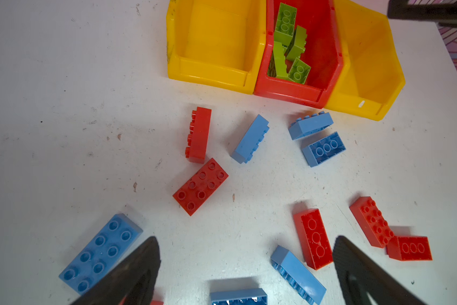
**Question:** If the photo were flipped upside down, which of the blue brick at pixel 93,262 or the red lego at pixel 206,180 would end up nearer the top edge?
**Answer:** the blue brick

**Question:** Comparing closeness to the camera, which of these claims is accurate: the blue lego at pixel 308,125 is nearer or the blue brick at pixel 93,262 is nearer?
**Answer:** the blue brick is nearer

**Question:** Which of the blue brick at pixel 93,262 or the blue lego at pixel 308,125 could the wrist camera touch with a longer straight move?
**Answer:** the blue lego

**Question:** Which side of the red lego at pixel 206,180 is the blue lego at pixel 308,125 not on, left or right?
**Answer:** left

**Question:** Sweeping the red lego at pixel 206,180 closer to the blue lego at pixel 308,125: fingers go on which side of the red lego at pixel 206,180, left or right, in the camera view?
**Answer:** left

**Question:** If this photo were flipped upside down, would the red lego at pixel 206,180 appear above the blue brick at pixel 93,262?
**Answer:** no

